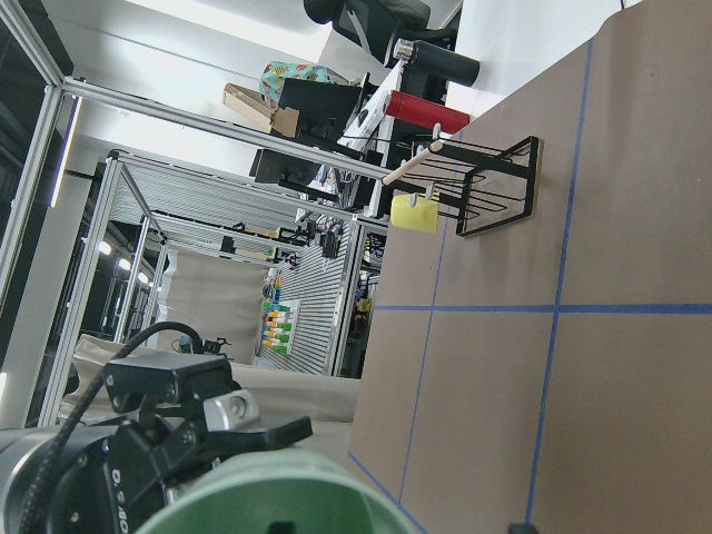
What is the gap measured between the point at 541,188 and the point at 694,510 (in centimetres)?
47.2

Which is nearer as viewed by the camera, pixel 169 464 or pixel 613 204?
pixel 169 464

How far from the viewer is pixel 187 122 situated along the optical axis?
1.336 meters

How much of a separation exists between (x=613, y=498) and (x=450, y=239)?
61.2 centimetres

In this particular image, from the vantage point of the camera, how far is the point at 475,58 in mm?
1409

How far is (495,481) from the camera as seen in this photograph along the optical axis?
743mm

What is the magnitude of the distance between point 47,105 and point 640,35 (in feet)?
4.112

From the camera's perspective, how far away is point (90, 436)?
11.03 inches

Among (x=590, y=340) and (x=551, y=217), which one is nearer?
(x=590, y=340)

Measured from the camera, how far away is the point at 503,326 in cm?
80.7

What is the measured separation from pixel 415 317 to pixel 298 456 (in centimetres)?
98.5

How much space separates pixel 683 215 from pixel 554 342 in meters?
0.230

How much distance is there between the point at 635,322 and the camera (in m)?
0.559

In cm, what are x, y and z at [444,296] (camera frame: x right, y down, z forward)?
(17.8, 6.3, 103.4)

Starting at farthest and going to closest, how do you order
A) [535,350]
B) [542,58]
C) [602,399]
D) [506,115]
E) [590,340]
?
[542,58]
[506,115]
[535,350]
[590,340]
[602,399]

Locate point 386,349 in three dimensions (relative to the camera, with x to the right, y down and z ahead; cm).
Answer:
(7.7, 21.5, 129.9)

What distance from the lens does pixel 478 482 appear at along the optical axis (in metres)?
0.783

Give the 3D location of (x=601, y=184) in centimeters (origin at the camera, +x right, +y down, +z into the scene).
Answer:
(31.4, -10.4, 65.7)

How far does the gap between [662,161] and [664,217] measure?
0.067 meters

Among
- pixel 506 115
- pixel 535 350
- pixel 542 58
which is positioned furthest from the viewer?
pixel 542 58

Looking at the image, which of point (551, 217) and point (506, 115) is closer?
point (551, 217)

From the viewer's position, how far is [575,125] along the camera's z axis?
2.410ft

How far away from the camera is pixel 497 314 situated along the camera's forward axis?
0.829m
